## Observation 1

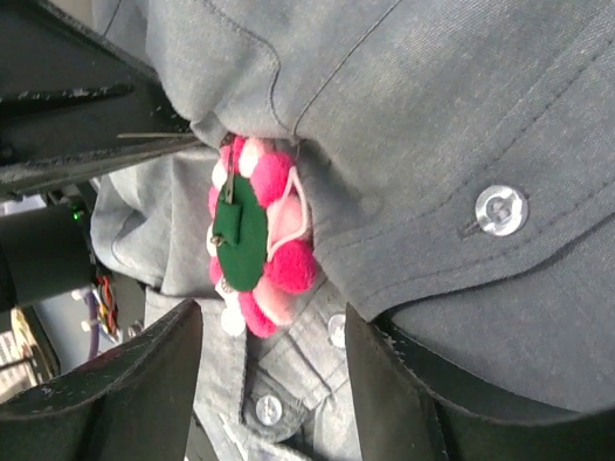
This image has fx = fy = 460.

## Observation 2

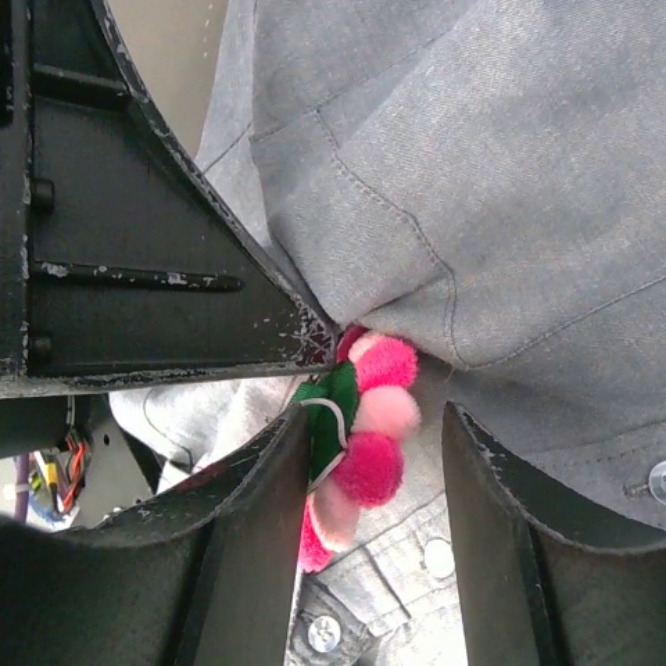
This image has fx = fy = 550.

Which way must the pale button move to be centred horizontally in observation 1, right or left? Left.
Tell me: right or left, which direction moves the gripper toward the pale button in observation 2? Right.
